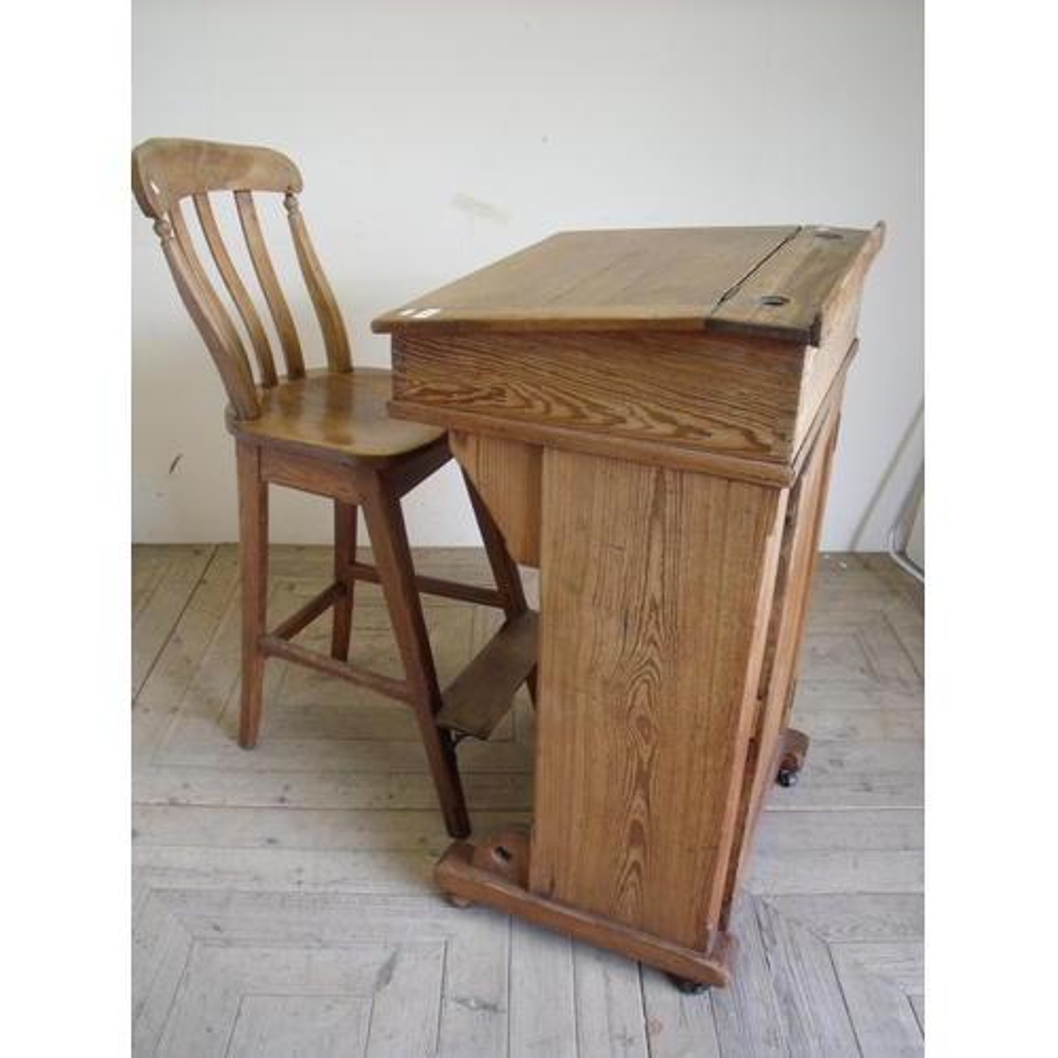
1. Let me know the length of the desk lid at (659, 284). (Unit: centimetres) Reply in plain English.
The span of the desk lid at (659, 284) along its longest direction is 67.5 centimetres.
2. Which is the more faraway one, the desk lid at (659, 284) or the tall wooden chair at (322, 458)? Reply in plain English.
Between the desk lid at (659, 284) and the tall wooden chair at (322, 458), the one lying at greater depth is the tall wooden chair.
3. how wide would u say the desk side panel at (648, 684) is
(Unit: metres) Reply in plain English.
Width-wise, the desk side panel at (648, 684) comes in at 0.305 metres.
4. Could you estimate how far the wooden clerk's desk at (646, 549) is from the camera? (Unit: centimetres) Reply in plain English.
The camera is separated from the wooden clerk's desk at (646, 549) by 165.7 centimetres.
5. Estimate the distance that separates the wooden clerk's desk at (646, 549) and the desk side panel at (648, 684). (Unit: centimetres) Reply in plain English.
The Euclidean distance from the wooden clerk's desk at (646, 549) to the desk side panel at (648, 684) measures 21.3 centimetres.
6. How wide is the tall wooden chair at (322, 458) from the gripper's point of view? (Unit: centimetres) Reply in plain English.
The span of the tall wooden chair at (322, 458) from edge to edge is 36.4 centimetres.
